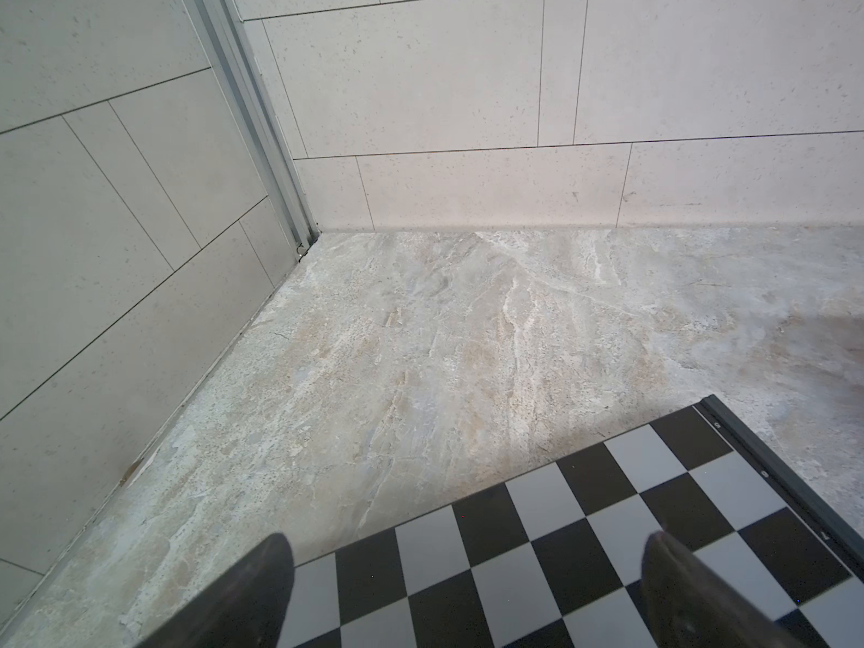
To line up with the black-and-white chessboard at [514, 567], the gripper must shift right.
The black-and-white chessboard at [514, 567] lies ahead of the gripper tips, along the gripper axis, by 29 mm.
